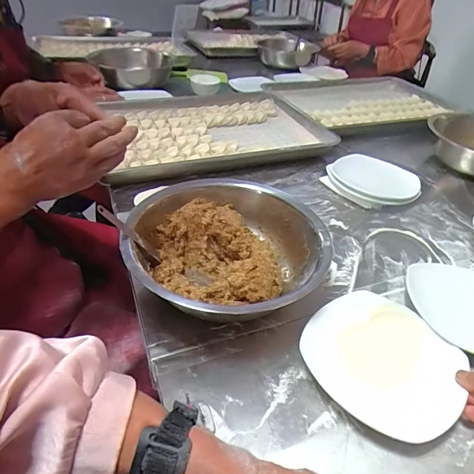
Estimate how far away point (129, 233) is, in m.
0.495
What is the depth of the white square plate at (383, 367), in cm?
45.2
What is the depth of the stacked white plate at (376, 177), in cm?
79.6
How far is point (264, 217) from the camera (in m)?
0.499
